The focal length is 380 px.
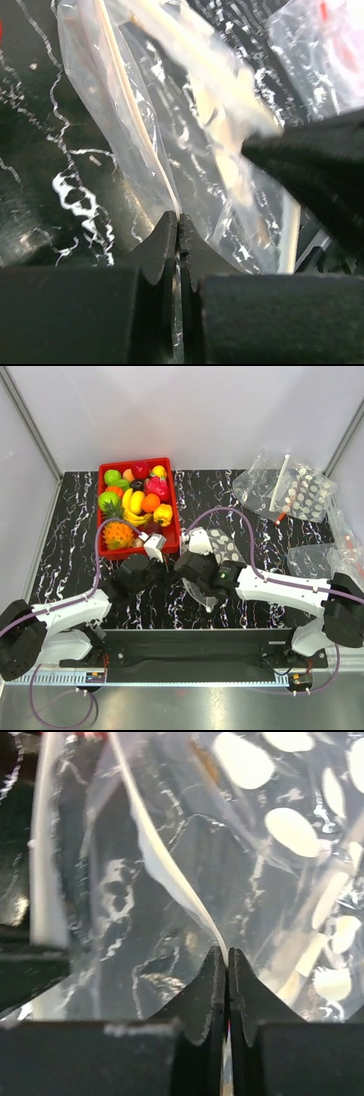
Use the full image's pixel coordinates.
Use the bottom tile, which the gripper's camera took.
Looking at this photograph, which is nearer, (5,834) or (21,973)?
(21,973)

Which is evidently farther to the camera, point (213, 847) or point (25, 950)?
point (213, 847)

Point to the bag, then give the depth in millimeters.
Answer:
(305, 866), 281 millimeters

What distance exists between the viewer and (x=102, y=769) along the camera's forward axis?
269 millimetres

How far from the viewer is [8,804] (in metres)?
0.267

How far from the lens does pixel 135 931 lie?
0.889 ft

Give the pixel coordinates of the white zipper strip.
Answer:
(160, 856)

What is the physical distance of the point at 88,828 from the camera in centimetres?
26.9

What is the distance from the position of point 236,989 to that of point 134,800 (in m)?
0.204

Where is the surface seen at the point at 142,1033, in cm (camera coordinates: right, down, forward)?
(-0.3, 1.1, 3.5)

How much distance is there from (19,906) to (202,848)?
130mm

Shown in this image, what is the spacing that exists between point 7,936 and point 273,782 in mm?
219

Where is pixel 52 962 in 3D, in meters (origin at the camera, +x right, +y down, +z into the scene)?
(-0.045, 0.017, 0.141)

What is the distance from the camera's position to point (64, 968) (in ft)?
0.477

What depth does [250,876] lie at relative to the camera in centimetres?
27.8

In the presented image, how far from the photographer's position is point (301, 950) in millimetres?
279

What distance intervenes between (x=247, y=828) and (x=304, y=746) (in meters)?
0.081

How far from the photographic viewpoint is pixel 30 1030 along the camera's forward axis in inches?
1.44
